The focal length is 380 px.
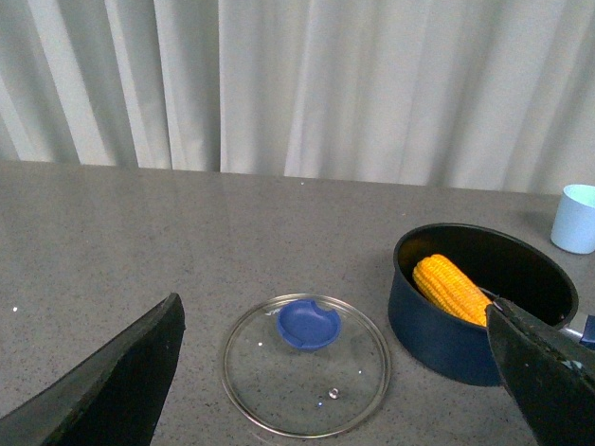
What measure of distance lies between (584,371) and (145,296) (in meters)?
0.46

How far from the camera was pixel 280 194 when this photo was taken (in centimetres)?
69.6

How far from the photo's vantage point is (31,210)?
2.056 feet

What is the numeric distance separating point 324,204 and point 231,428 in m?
0.42

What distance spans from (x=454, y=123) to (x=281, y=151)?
1.066ft

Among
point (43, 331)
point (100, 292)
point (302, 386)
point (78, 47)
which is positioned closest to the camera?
point (302, 386)

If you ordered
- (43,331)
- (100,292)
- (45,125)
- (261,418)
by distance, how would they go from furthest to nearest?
(45,125)
(100,292)
(43,331)
(261,418)

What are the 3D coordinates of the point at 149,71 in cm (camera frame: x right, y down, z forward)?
(-26.1, -26.7, 66.6)

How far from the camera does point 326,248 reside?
549 mm

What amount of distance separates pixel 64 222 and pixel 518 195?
80.2 cm

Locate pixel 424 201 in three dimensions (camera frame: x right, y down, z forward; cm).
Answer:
(23.0, -3.9, 68.3)

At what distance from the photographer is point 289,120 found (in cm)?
69.8

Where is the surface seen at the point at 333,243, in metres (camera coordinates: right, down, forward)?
(0.053, 0.031, 0.559)

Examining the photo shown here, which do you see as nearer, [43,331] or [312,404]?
[312,404]

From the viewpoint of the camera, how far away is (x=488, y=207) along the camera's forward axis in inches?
26.31

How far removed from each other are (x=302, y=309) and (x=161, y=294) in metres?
0.19

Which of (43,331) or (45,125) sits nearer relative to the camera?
(43,331)

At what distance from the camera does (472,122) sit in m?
0.67

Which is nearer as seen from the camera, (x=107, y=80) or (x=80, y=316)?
(x=80, y=316)

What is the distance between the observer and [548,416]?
0.08 meters

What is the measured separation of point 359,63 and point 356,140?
13.6cm

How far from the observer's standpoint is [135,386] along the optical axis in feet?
0.25

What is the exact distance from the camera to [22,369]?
361 mm
